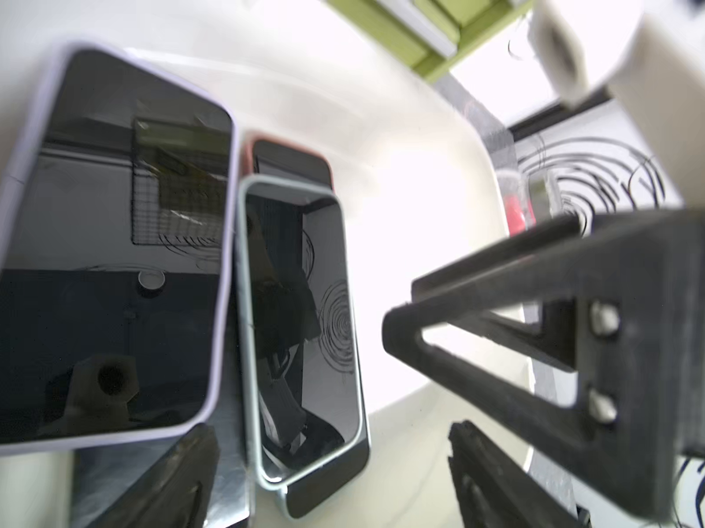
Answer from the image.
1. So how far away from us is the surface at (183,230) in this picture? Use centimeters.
13 cm.
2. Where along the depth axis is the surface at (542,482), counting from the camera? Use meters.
0.45 m.
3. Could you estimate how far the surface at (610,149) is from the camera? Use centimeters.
60 cm.
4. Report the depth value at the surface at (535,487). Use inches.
3 in.
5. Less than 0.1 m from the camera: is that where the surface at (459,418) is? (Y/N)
N.
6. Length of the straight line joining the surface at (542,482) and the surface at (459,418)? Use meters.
0.31 m.
